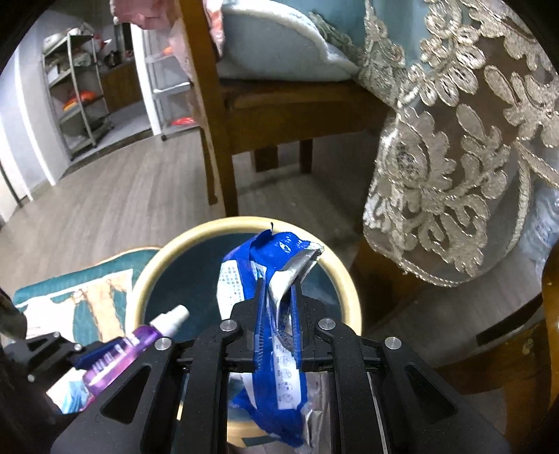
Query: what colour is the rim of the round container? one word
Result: cream
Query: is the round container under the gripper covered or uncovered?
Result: uncovered, open at the top
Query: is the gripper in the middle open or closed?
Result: It's nearly closed, with a crinkled packet at its fingertips.
Query: What distance separates the bottle seen at 132,346 from the bin seen at 164,251? Give it in mm. Roughly is fine. Return JSON.
Result: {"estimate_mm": 147}
